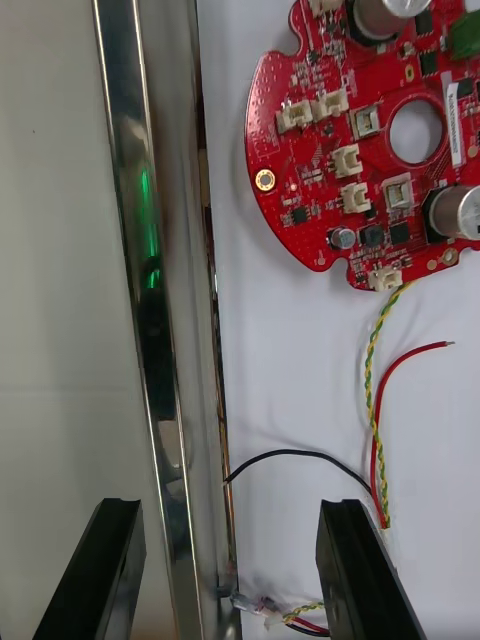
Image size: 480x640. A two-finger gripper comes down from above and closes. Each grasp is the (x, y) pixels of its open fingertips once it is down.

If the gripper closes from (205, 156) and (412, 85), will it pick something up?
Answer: Yes

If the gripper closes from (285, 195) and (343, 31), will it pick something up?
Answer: No

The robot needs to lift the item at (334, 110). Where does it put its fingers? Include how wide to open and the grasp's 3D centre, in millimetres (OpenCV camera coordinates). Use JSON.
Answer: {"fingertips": [[237, 134], [378, 91]], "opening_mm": 43, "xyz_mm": [22, -59, 112]}

